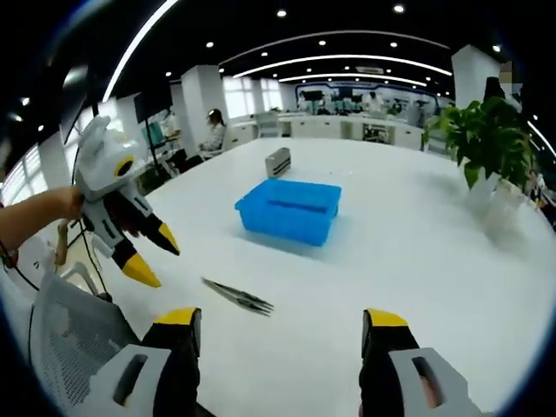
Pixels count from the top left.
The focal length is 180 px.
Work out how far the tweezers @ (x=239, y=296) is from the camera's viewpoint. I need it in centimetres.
Roughly 22.6 cm.
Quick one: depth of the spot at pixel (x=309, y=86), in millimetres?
Roughly 4869 mm.
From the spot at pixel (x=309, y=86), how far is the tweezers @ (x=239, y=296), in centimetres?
Roughly 665.6 cm.
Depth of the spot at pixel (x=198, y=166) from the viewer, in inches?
Roughly 32.7 in.
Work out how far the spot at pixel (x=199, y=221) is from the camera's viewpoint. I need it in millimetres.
Roughly 394 mm.
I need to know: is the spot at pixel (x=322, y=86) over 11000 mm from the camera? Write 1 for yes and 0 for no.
0
